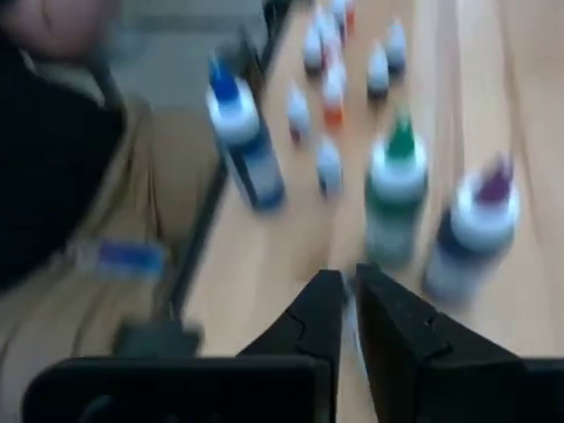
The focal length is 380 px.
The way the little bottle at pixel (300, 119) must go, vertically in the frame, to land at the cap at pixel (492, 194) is down.
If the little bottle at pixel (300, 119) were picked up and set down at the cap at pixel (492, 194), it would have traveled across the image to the right.
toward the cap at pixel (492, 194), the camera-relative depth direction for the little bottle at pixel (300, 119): closer
